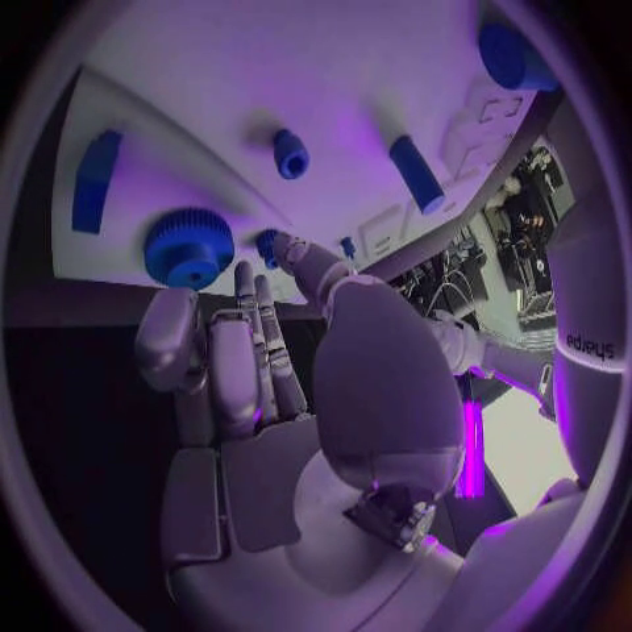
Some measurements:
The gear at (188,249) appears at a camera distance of 0.088 metres.
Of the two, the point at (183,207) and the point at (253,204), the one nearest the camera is the point at (183,207).
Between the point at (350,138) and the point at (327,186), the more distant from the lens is the point at (327,186).
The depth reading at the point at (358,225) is 0.181 metres.
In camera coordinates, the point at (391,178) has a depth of 0.116 metres.
